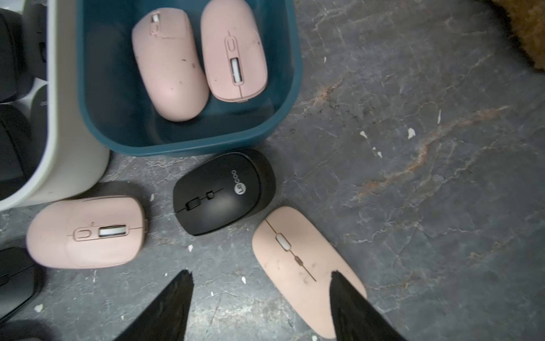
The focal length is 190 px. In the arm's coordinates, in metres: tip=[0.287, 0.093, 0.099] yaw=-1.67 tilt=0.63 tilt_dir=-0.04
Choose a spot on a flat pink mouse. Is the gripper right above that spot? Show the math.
Flat pink mouse: at (294, 259)
Where the gripper would land: (266, 248)
Error right in the picture ≈ 0.023 m
Error up in the picture ≈ -0.008 m
Picture right, in the arm's axes = (cos(yaw), sin(yaw)) = (cos(-1.67), sin(-1.67)) = (-0.099, -0.995)
Picture up, in the arm's axes = (-sin(yaw), cos(yaw)) = (0.995, -0.099)
Move = error right · picture right + error up · picture up = 0.023 · (-0.099, -0.995) + (-0.008) · (0.995, -0.099) = (-0.010, -0.022) m
Goal = tip + move = (0.287, 0.093) + (-0.010, -0.022) = (0.277, 0.071) m
Distance to move = √((-0.010)² + (-0.022)²) = 0.024 m
Lined up (within 0.02 m)? 0.024 ≥ 0.02, so no
